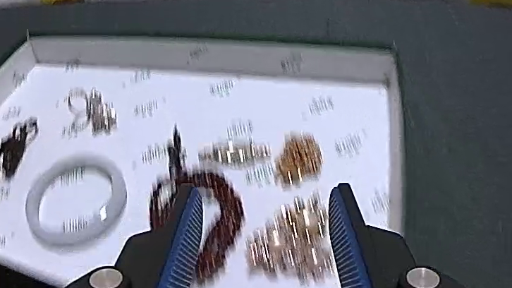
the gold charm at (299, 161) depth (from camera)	263 millimeters
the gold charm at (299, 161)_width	28 millimeters
